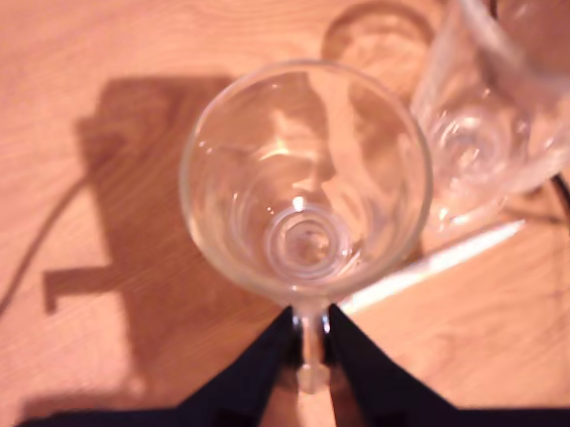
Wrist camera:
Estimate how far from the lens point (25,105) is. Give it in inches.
about 9.1 inches
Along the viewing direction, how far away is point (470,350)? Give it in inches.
about 9.4 inches
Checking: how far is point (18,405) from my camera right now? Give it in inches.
about 8.4 inches
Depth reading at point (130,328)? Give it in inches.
about 8.8 inches
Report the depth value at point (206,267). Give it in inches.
about 9.1 inches
